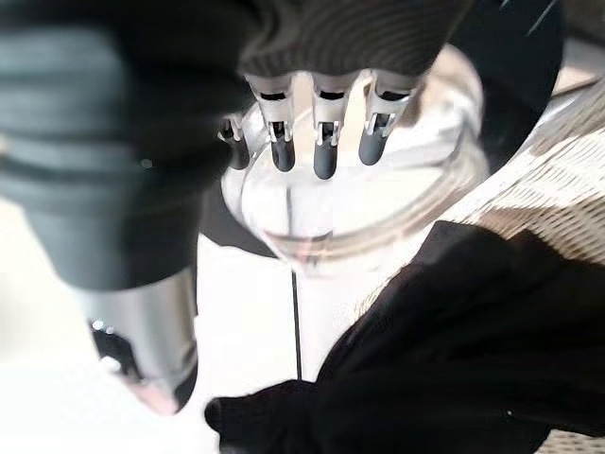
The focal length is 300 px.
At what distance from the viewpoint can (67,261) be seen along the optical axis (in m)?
0.068

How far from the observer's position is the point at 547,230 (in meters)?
0.276

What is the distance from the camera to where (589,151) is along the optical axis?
0.250 metres

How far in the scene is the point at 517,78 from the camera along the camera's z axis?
0.897ft

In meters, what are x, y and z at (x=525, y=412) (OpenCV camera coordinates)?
(0.152, 0.110, 0.191)

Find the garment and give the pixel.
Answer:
(454, 349)

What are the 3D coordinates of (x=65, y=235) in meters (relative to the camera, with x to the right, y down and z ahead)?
(-0.047, -0.001, 0.063)

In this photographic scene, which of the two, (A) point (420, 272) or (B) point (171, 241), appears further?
(A) point (420, 272)

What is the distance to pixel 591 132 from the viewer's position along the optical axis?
0.247 meters

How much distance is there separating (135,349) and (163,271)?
0.027 m

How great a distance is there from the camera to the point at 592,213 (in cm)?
25.0

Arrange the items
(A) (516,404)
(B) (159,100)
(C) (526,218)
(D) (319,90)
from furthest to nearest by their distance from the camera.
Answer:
(C) (526,218)
(A) (516,404)
(D) (319,90)
(B) (159,100)

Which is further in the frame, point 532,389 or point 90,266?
point 532,389

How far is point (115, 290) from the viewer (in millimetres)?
72

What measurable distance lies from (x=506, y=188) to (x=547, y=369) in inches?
7.37

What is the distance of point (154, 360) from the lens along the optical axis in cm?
8.6

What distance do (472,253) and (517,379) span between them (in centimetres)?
8.6

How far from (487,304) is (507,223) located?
12.8 centimetres
